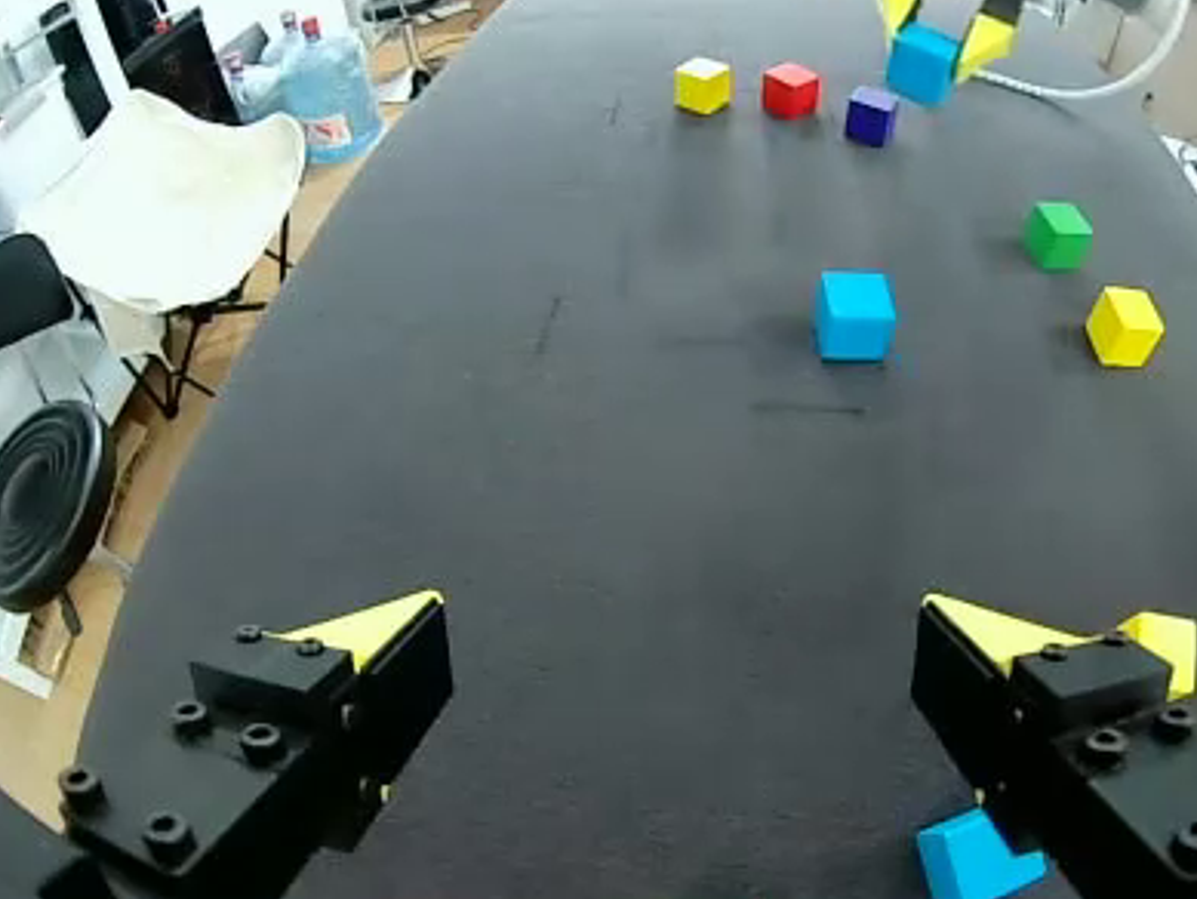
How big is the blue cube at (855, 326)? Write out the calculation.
Actual span: about 4.2 cm
Opposite edges: (855, 272), (855, 361)
Span in the image = 361 - 272 = 89 px
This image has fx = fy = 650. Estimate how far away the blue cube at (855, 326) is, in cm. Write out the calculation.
Depth = focal length * actual span / span in the image = 650 * 4.2 / 89 = 30.7 cm
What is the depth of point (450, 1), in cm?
276.0
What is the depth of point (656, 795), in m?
0.183
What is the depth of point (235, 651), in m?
0.065
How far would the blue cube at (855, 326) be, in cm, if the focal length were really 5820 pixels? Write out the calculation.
Depth = focal length * actual span / span in the image = 5820 * 4.2 / 89 = 274.7 cm
